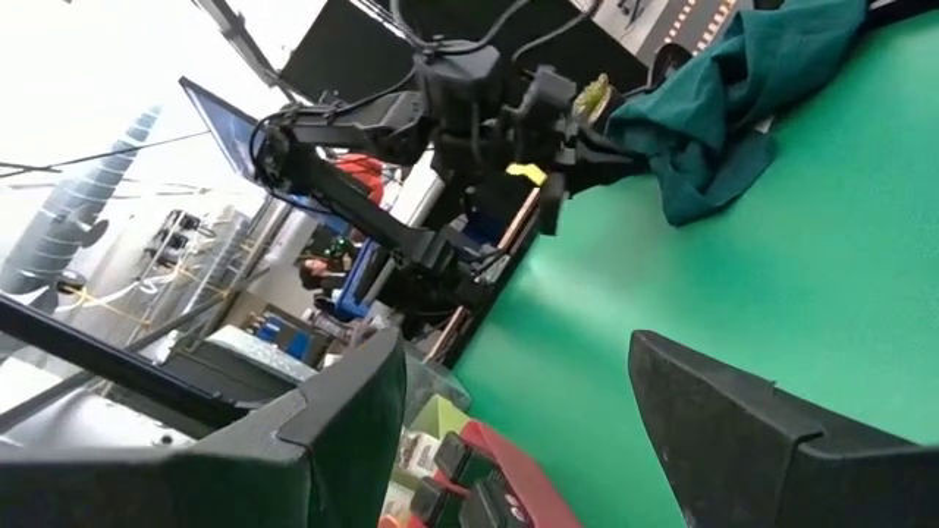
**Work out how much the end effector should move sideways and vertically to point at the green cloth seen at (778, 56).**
Needs 224 mm to the right and 81 mm up to point at the green cloth seen at (778, 56).

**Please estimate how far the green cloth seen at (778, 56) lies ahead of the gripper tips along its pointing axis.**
Approximately 305 mm.

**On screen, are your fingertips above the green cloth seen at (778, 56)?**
No.

